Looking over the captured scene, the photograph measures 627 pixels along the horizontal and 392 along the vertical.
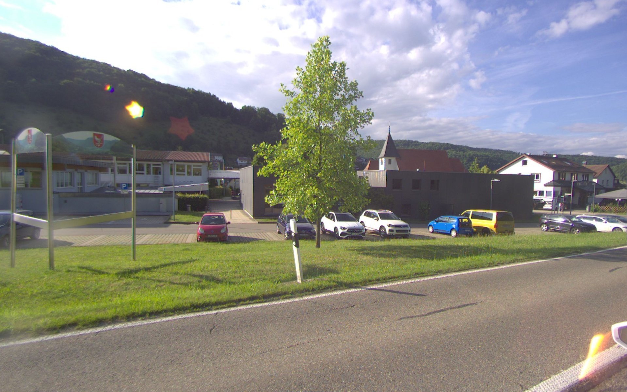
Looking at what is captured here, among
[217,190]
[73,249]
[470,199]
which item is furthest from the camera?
[217,190]

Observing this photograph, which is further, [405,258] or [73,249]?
[73,249]

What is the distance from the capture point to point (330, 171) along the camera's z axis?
11299 mm

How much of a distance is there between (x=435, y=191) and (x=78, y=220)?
115 feet

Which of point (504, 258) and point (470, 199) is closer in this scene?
point (504, 258)

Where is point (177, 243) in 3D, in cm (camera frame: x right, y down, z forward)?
(-685, 214, 1594)

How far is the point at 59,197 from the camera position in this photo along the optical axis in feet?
93.8

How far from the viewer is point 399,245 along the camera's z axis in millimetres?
12033

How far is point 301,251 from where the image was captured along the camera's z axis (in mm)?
10367

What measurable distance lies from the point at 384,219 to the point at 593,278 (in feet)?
50.8

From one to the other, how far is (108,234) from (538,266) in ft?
67.3

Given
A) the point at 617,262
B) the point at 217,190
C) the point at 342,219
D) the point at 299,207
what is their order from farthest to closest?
the point at 217,190, the point at 342,219, the point at 299,207, the point at 617,262

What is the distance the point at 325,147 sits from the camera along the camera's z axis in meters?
11.7

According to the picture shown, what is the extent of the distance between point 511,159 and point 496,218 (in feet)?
171

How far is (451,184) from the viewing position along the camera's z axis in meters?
38.6

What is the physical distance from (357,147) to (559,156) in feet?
256

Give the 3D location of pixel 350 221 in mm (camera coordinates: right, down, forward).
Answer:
(2189, 1397, 20357)

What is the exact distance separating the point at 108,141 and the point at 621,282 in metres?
12.3

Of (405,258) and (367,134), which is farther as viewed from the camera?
(367,134)

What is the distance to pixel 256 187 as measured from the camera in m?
31.3

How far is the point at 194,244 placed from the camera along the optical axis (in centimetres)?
1460

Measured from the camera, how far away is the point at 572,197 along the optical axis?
62.4m

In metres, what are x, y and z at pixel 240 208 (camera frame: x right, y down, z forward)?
(-8.88, 1.15, 38.03)
